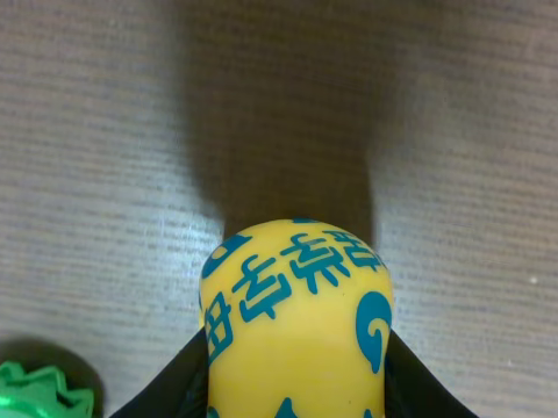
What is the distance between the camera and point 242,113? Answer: about 0.106 metres
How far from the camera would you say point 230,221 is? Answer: about 0.119 metres
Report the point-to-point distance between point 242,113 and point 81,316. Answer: about 0.091 metres
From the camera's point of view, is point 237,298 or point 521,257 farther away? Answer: point 521,257
